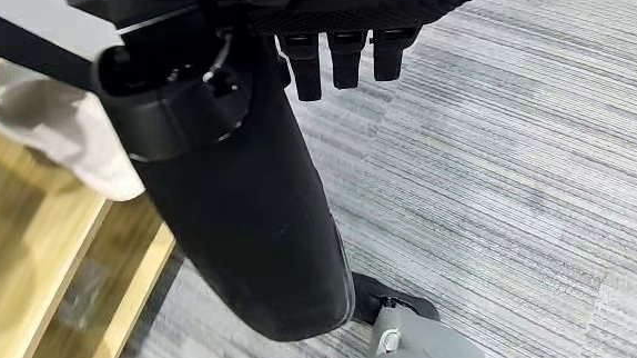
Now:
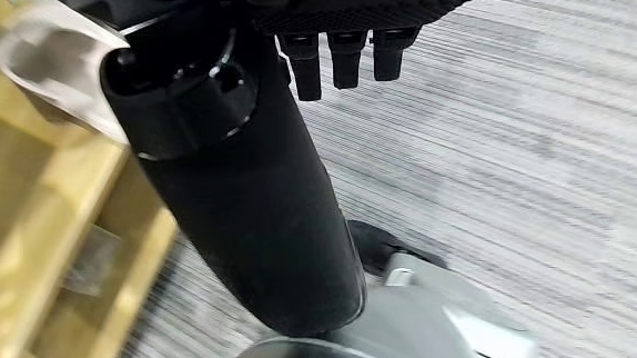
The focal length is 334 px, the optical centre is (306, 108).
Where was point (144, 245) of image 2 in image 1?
[131, 279]
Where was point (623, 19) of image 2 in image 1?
[625, 74]
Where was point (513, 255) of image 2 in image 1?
[500, 310]
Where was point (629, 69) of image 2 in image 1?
[628, 126]
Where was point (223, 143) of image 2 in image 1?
on the gripper
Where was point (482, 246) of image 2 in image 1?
[469, 298]
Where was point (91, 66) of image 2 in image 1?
[83, 113]
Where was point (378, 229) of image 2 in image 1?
[366, 277]
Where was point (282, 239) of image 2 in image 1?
on the gripper
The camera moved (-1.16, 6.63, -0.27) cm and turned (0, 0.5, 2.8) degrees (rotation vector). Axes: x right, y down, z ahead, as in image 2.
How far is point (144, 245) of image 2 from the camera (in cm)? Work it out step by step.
Same point in image 1: (131, 279)
Lens distortion: small
With the camera's turn undone = (131, 279) rotated by (0, -0.5, -2.8) degrees = (136, 288)
Parallax in y = 288 − 245 = 43 px
Pixels from centre = 288 − 108 = 180 px
Depth = (focal length × move down − pixels from centre × move ahead) / parallax = (334 × 6.63 − 180 × (-0.27)) / 43 = (2214.42 − (-48.6)) / 43 = 2263.02 / 43 = 52.6 cm
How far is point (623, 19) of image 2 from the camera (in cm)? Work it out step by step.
Same point in image 1: (625, 74)
Lens distortion: small
With the camera's turn undone = (625, 74) rotated by (0, -0.5, -2.8) degrees = (617, 59)
Parallax in y = 59 − 19 = 40 px
Pixels from centre = 59 − 108 = -49 px
Depth = (focal length × move down − pixels from centre × move ahead) / parallax = (334 × 6.63 − (-49) × (-0.27)) / 40 = (2214.42 − 13.23) / 40 = 2201.19 / 40 = 55.0 cm
